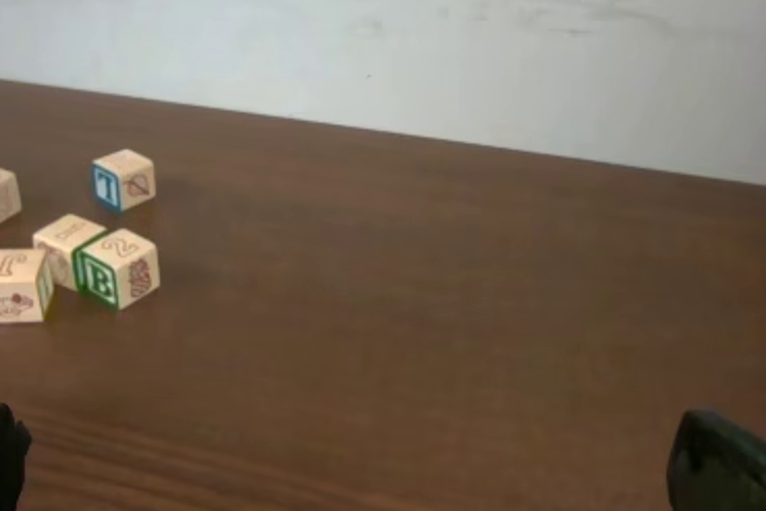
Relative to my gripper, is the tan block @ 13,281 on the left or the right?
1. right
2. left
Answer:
2
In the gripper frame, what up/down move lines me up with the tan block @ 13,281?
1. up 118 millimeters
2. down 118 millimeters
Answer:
2
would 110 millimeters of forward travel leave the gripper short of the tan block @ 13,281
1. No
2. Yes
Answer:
2
